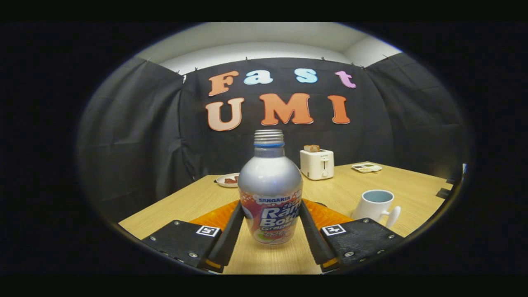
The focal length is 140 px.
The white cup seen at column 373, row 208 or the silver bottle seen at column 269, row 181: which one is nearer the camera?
silver bottle
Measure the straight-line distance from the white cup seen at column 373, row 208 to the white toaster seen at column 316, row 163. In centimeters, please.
41.4
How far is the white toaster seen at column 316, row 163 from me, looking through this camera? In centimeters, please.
58.5
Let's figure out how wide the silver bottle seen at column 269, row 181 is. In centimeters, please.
5.7
